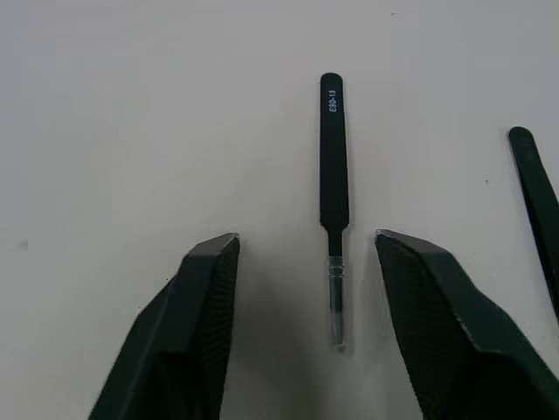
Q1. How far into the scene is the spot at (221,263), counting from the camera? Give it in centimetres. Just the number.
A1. 7.5

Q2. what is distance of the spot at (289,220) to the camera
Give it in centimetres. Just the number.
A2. 11.3

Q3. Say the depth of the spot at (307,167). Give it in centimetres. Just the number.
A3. 12.5

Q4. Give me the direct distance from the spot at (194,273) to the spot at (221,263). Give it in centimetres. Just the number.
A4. 0.8

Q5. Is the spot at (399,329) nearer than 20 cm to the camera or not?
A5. yes

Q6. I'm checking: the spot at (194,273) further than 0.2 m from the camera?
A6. no

